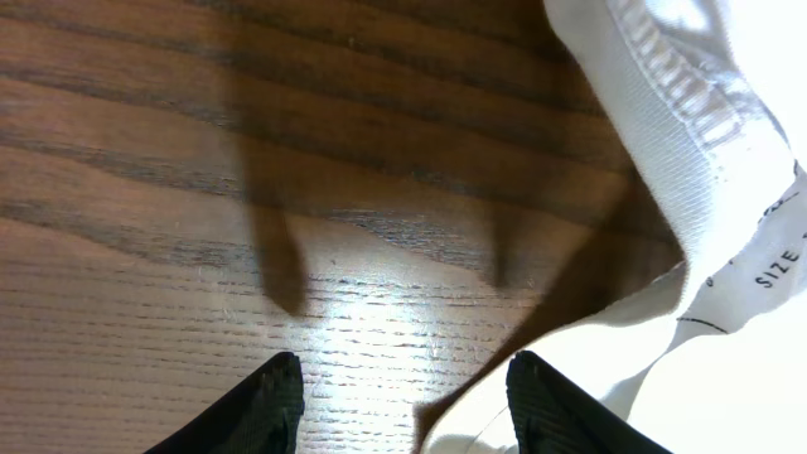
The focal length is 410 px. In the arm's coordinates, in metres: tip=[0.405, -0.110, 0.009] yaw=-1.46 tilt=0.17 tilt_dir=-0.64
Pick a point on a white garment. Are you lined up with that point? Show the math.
White garment: at (696, 69)
Where the gripper would land: (395, 329)
Error right in the image ~ 0.061 m
Error up in the image ~ 0.067 m
Image right, in the arm's axes = (cos(yaw), sin(yaw)) = (cos(-1.46), sin(-1.46)) = (0.111, -0.994)
Image up, in the arm's axes = (-sin(yaw), cos(yaw)) = (0.994, 0.111)
Move = error right * image right + error up * image up = 0.061 * (0.111, -0.994) + 0.067 * (0.994, 0.111) = (0.073, -0.053) m
Target = tip + move = (0.405, -0.110) + (0.073, -0.053) = (0.478, -0.163) m
Distance to move = sqrt(0.073**2 + (-0.053)**2) = 0.090 m
Lined up (within 0.02 m)? 0.090 >= 0.02, so no
